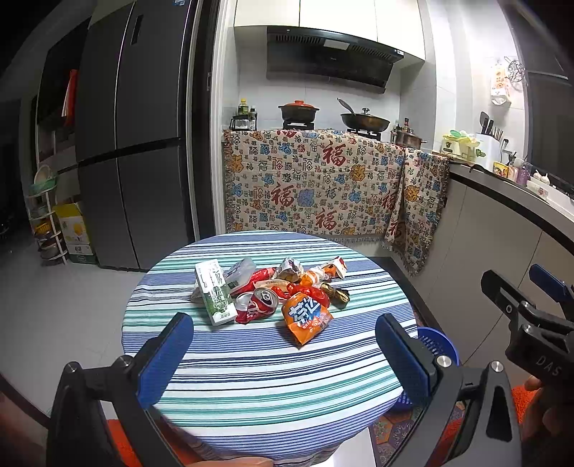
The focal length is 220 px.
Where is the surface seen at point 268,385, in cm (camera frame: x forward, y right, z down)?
(28.5, -2.2, 20.8)

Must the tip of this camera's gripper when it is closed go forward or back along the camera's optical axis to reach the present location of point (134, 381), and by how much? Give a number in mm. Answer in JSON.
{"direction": "back", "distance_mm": 76}

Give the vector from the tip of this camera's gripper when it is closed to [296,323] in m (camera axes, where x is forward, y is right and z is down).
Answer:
(0.226, 0.023, 0.094)

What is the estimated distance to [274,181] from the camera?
103.2 centimetres

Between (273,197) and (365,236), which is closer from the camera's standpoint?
(273,197)

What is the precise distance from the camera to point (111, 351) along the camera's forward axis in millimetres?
721

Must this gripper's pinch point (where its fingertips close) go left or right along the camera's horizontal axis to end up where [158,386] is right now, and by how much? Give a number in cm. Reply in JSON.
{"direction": "left", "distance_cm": 5.2}

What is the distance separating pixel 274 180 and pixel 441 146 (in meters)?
1.089

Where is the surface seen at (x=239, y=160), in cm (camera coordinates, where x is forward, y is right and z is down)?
(96.9, -20.8, -41.2)

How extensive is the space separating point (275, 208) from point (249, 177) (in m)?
0.209

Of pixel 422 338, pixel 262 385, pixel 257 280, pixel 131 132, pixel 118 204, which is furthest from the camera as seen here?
pixel 118 204

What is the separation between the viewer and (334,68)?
1.073 m

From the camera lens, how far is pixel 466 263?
659 millimetres

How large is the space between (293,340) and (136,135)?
1131 millimetres

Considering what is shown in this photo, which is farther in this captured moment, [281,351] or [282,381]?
[281,351]

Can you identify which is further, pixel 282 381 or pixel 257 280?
pixel 257 280

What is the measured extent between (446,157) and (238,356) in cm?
105.2

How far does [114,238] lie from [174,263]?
92.4 cm

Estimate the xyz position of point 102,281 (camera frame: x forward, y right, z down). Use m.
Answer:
(1.106, -1.234, 0.232)

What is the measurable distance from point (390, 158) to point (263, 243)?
2.729ft

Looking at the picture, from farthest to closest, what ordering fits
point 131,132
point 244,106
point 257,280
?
point 244,106 > point 131,132 > point 257,280

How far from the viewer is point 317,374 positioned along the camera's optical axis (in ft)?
1.000

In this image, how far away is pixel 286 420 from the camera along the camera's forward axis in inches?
9.17

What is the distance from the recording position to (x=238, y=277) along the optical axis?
433 millimetres

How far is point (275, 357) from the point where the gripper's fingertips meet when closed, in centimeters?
25.0

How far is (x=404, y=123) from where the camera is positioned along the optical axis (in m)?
1.281

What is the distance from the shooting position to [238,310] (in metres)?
0.391
